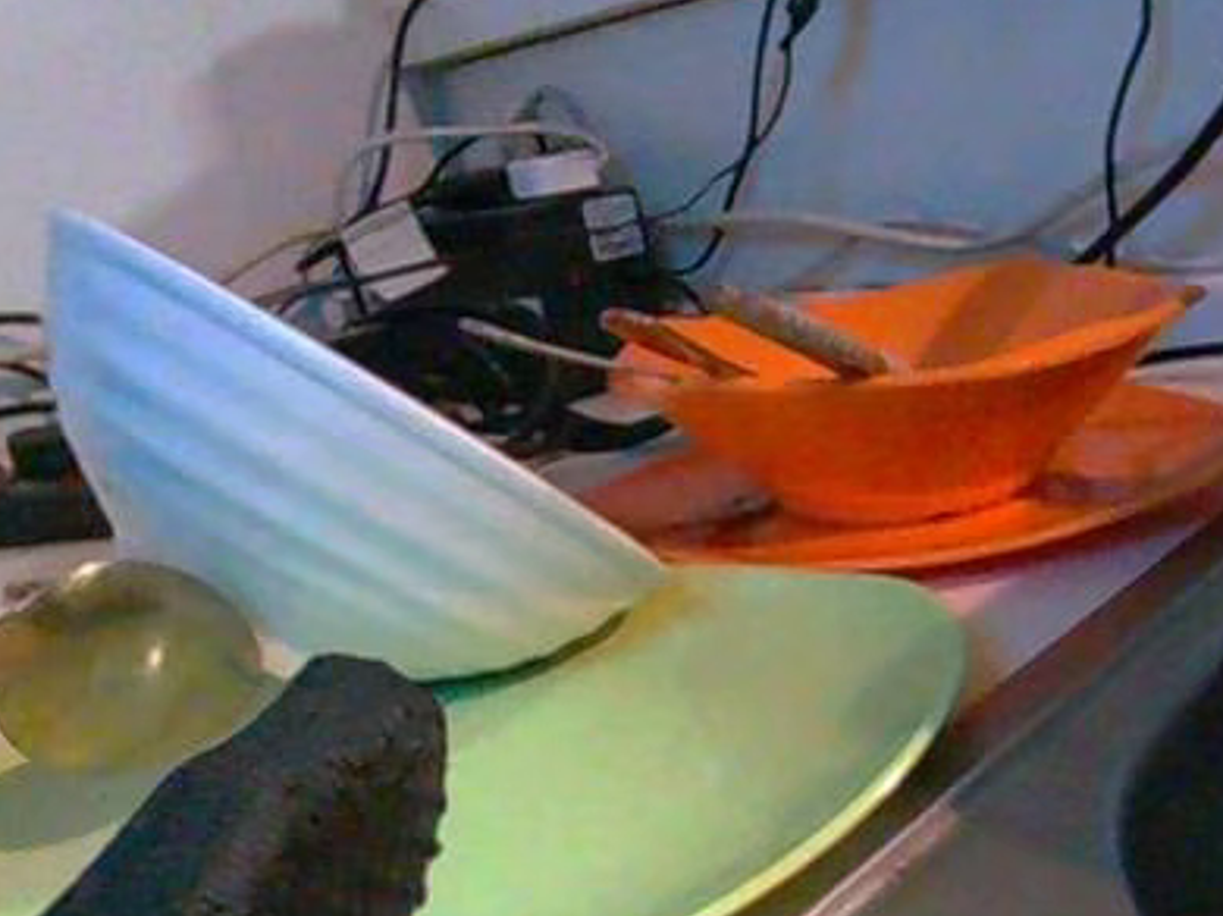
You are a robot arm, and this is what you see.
Q: The white bowl, length end to end?
A: It comes to about 12.3 centimetres.
Q: how far is the metal spoon at (133, 666) from the white bowl at (252, 462) in real life
A: approx 4.6 centimetres
